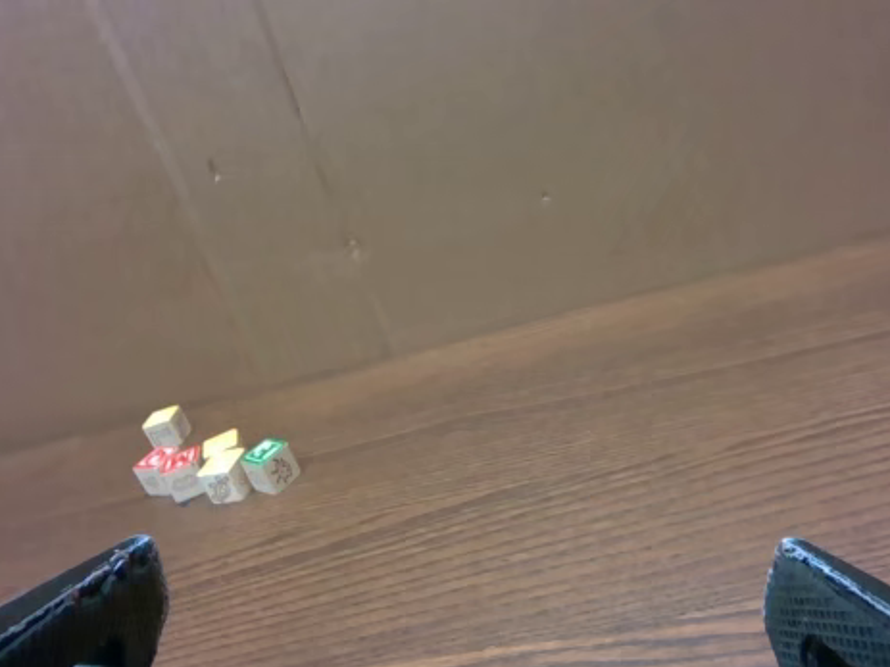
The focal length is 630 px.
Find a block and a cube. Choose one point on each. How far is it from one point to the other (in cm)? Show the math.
Block: at (268, 462), depth ≈ 47.9 cm
Cube: at (166, 429), depth ≈ 60.7 cm
Offset across the image ≈ 14.0 cm
Depth offset = 60.7 - 47.9 = 12.8 cm
Straight-line distance = sqrt(offset across the image^2 + depth offset^2) = sqrt(14.0^2 + 12.8^2) = 19.0 cm
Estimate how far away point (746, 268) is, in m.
0.604
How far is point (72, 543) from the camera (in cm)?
51.2
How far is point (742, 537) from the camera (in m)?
0.319
